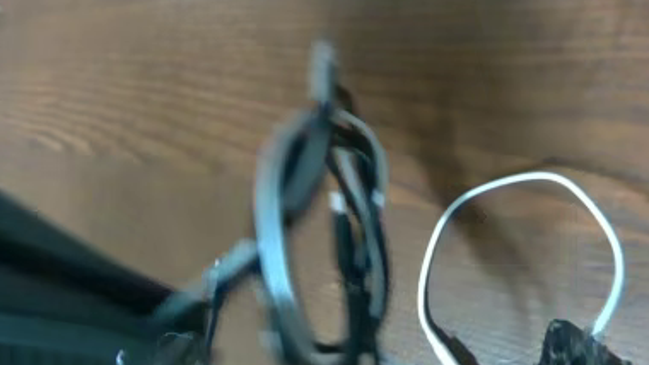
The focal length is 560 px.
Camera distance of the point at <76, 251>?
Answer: I'd say 159 millimetres.
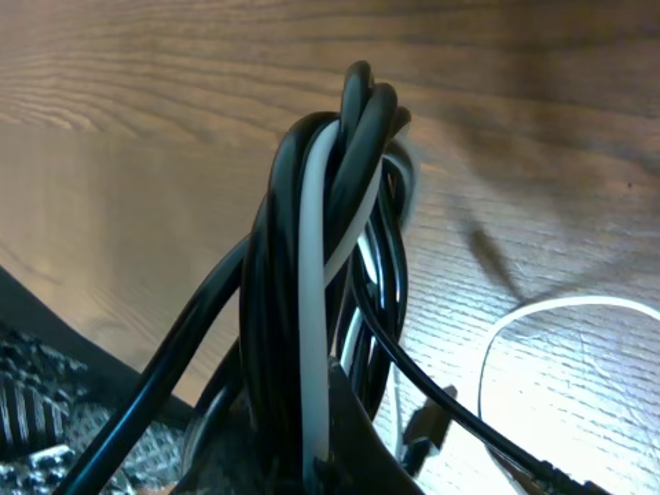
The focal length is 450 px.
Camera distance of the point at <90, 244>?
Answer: I'd say 445 millimetres.
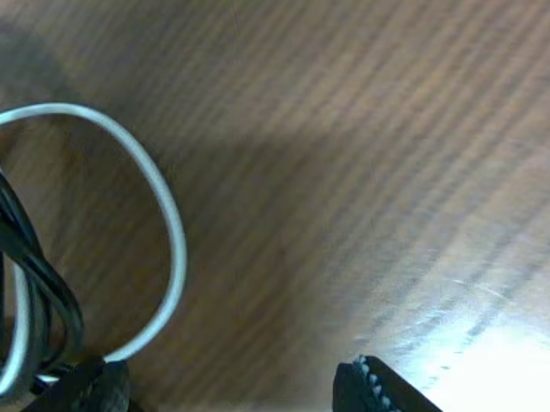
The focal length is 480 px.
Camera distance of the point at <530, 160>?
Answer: I'd say 128 millimetres.
